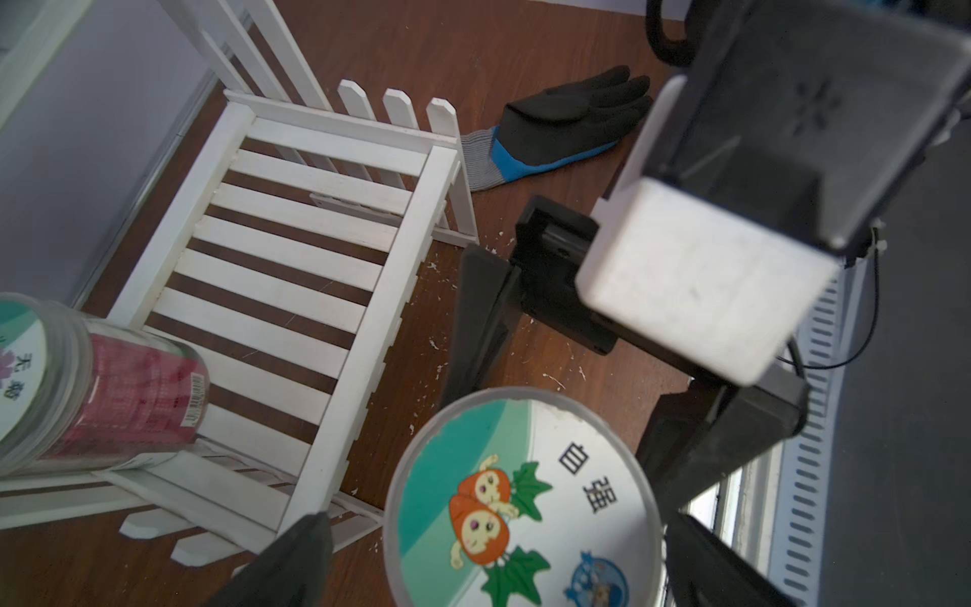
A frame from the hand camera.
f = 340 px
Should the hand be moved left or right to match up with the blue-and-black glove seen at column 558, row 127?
right
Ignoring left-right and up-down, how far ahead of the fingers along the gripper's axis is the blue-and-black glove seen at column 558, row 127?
roughly 41.3 cm
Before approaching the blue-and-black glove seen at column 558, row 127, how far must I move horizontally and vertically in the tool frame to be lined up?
8.8 cm to the right, then 10.5 cm up
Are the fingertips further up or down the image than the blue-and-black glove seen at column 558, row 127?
down
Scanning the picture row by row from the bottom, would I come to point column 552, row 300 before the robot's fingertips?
no
